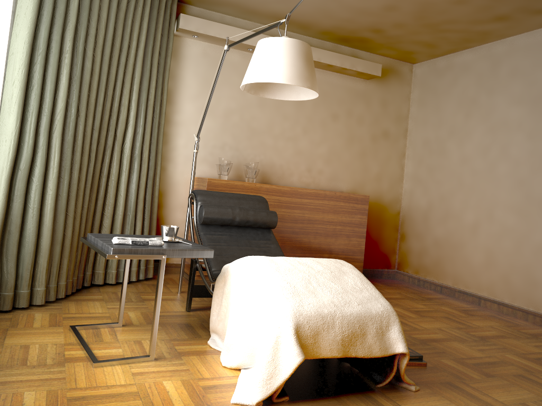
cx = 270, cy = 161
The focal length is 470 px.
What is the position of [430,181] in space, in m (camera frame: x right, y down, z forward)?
(1.70, 0.21, 4.99)

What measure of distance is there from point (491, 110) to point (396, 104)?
3.78ft

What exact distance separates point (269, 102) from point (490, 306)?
2.77 m

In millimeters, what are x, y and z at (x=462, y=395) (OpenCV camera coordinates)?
(885, 1084, 2156)

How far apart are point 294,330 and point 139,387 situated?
0.67 metres

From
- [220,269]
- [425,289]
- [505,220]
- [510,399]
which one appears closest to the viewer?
[510,399]

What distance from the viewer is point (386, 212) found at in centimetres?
526

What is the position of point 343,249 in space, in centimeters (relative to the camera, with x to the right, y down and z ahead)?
(69, 85, 448)

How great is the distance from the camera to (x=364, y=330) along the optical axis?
6.65ft

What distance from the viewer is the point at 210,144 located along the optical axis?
4399mm

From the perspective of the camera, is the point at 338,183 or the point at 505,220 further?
the point at 338,183

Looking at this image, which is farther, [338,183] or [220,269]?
[338,183]

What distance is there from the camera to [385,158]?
17.2ft

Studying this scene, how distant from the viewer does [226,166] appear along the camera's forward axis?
13.4 feet

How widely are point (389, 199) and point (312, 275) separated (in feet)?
10.6

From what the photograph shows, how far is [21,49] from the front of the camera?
104 inches

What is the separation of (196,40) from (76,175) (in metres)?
1.87

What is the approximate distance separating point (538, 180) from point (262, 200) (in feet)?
7.60

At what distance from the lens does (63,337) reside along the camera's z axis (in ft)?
7.77

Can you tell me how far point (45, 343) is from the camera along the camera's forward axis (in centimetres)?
226

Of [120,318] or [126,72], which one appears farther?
[126,72]

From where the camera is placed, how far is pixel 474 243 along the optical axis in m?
4.38

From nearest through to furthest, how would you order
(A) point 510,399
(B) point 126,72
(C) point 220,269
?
1. (A) point 510,399
2. (C) point 220,269
3. (B) point 126,72
